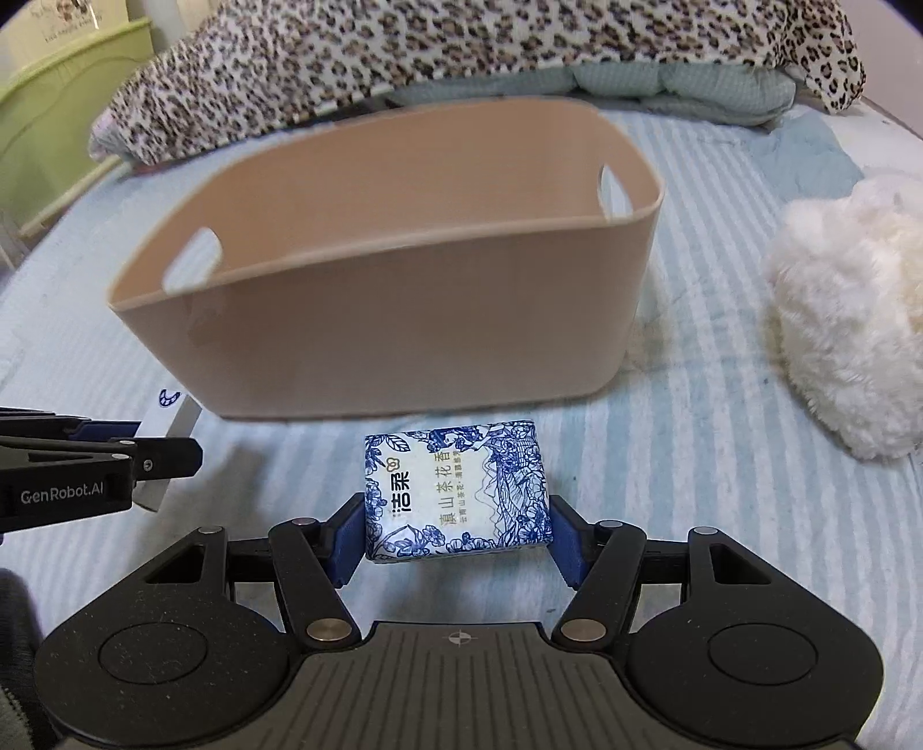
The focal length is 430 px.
Q: how big is the blue-patterned box lengthwise
No need to be exact.
A: Roughly 6 centimeters.
Q: Which is at less depth: the leopard-print blanket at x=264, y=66 or the striped bedsheet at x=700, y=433?
A: The striped bedsheet.
Q: Can you tell how far the beige bin is from the camera? No need to be exact.
A: Roughly 14 centimeters.
Q: Give your best guess for how wide the blue-patterned box is. No need to be exact.
A: Roughly 4 centimeters.
